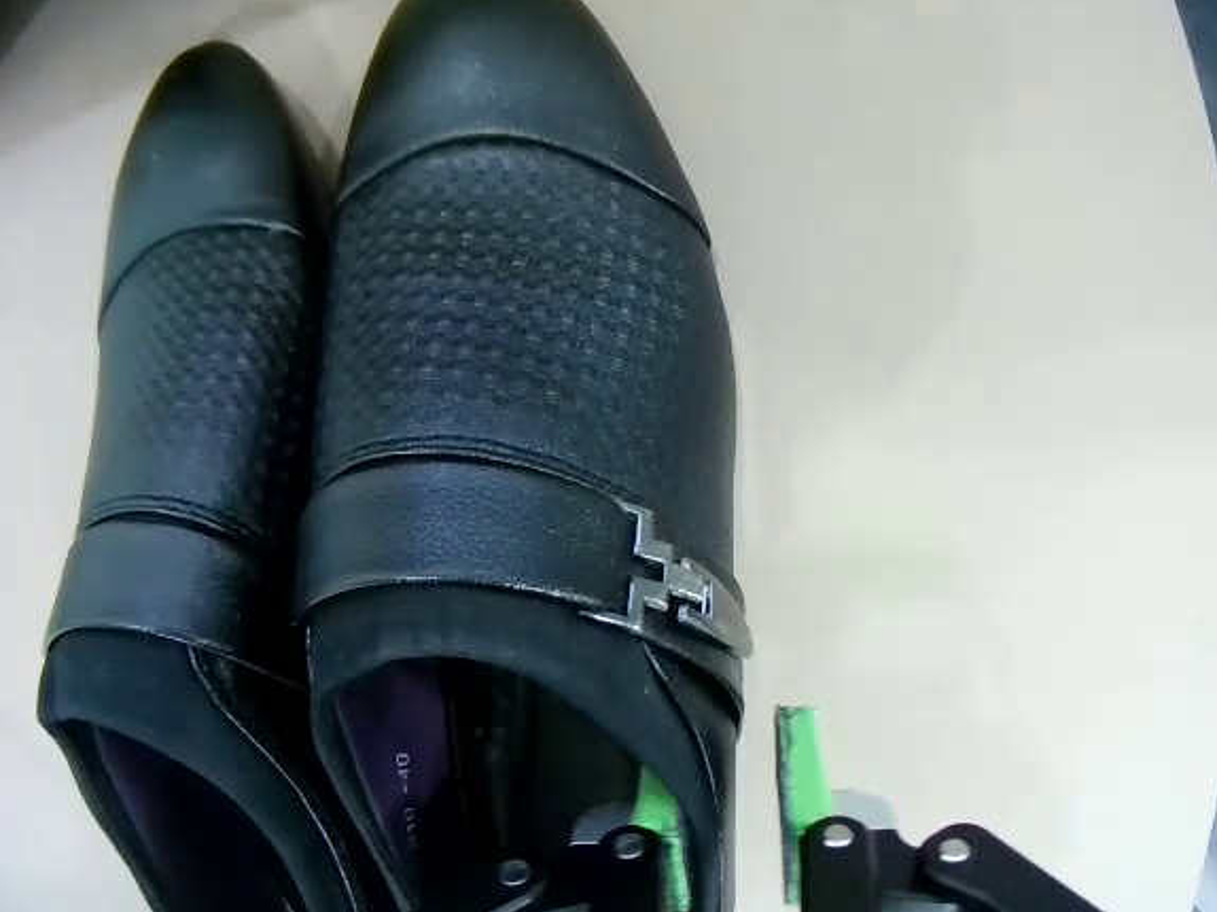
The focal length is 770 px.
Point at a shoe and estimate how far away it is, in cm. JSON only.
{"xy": [520, 607], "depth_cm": 11.3}
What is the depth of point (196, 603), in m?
0.120
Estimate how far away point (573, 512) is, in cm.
12.5
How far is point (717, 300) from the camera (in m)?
0.161
